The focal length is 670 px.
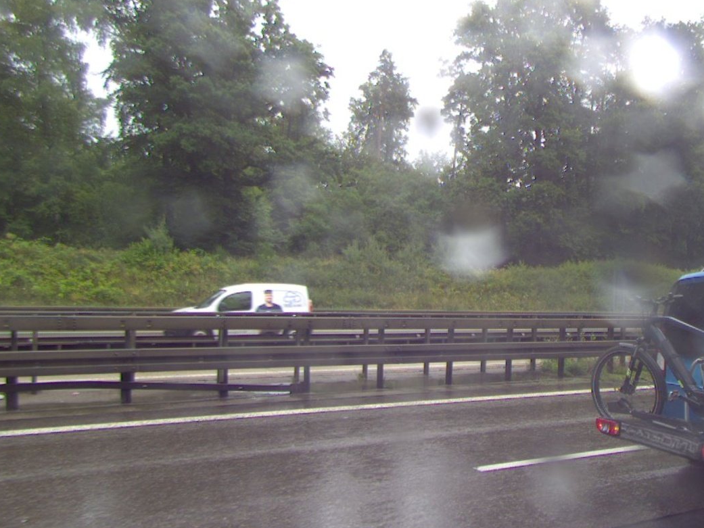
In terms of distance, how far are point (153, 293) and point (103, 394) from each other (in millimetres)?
25577

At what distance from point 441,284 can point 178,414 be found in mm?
35028

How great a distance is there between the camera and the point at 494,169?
53.7m

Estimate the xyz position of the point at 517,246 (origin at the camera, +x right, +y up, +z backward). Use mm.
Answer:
(15975, 1660, -63043)

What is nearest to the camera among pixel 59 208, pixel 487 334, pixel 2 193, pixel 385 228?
pixel 487 334

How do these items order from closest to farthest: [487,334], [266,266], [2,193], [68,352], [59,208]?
[68,352] → [487,334] → [266,266] → [2,193] → [59,208]

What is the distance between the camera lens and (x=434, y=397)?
962cm

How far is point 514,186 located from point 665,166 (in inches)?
645

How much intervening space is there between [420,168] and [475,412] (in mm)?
45313

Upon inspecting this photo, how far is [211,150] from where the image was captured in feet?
139

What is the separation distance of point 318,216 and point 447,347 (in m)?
40.4

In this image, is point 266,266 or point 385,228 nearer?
point 266,266

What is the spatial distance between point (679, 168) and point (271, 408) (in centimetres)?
5510

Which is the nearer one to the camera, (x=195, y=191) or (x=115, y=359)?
(x=115, y=359)

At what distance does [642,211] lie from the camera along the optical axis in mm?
57591

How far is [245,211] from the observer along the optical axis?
47067mm

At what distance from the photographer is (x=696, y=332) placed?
4206 mm

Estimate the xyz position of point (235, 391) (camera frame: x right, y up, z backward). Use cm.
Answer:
(-172, -185, -1025)

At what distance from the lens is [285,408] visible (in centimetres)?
895

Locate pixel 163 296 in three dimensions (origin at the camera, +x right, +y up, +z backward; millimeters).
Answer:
(-9277, -1587, -34869)

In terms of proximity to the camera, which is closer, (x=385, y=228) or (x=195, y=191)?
(x=195, y=191)

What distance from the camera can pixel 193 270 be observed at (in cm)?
3687

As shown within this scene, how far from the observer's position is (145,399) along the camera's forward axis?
963 centimetres
